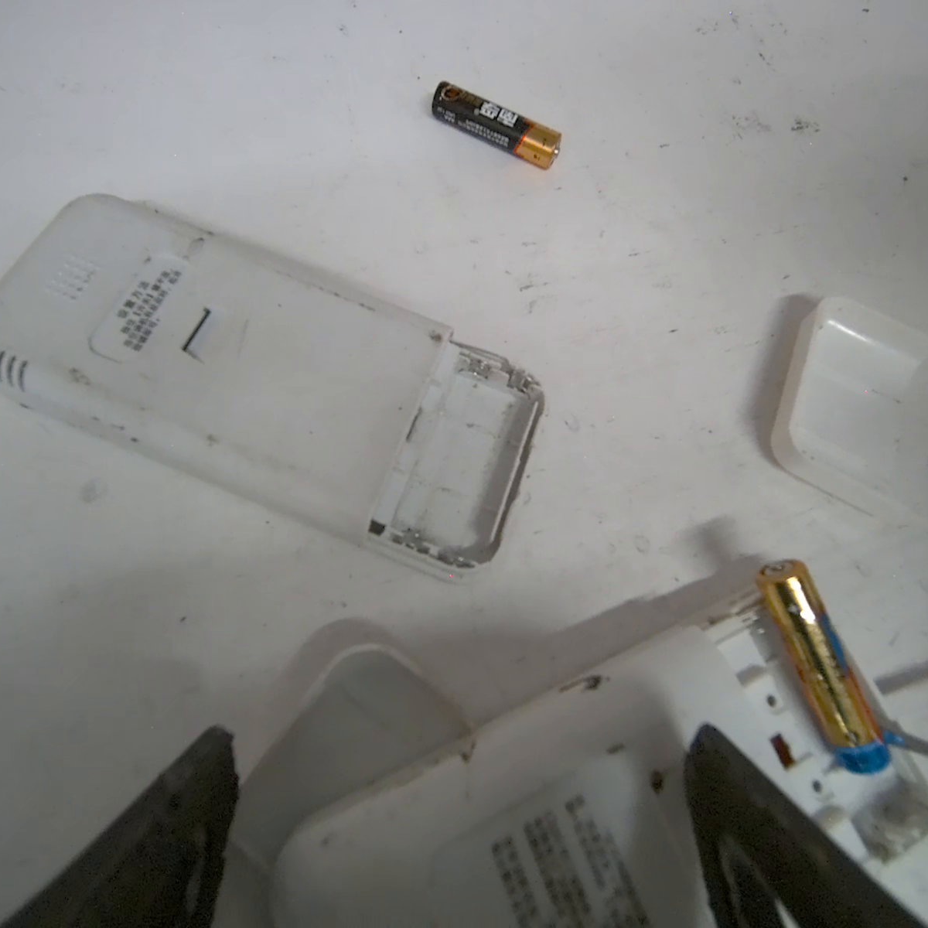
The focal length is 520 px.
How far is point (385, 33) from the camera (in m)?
0.188
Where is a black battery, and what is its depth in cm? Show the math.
Location: (494, 124)
Endpoints: (433, 97), (557, 154)
Span in pixels = √((557 − 433)² + (154 − 97)²) = 136 px
True span ≈ 4.3 cm
Distance = focal length × true span / span in pixels = 520 × 4.3 / 136 = 16.4 cm
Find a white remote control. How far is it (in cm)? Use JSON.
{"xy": [528, 810], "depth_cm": 9.4}
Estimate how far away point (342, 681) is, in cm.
11.3
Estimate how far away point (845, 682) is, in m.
0.107
